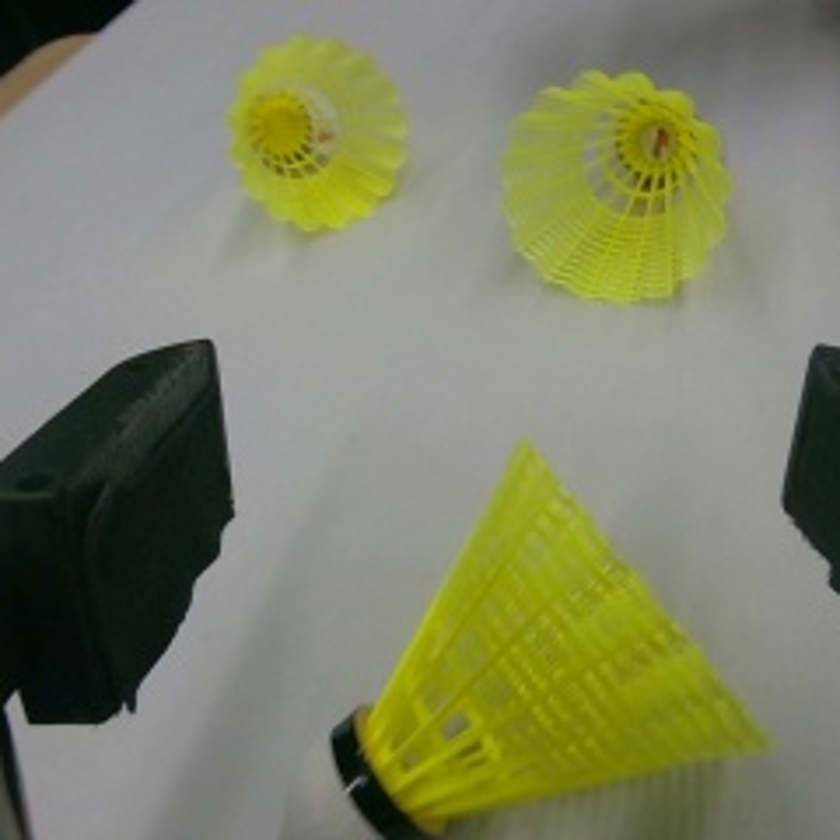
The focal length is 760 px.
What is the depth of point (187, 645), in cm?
18.3
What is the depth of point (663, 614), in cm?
16.1
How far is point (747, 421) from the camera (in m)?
0.192
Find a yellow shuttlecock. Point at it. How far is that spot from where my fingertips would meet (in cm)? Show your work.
Where the fingertips would meet: at (527, 463), depth ≈ 11.2 cm
Yellow shuttlecock: at (316, 113), depth ≈ 28.5 cm
Ahead = object depth - fingertip depth = 28.5 - 11.2 = 17.3 cm
Right of the fingertips ≈ -6.3 cm
Down from the fingertips ≈ -12.1 cm
Straight-line distance = √(ahead² + right² + down²) = √(17.3² + (-6.3)² + (-12.1)²) = 22.0 cm
